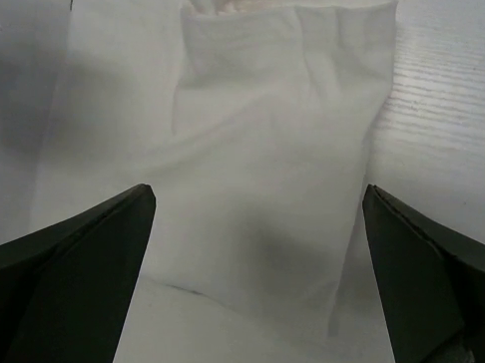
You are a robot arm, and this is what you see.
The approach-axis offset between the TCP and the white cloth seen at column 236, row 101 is 10.7 cm.
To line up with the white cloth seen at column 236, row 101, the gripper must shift left.
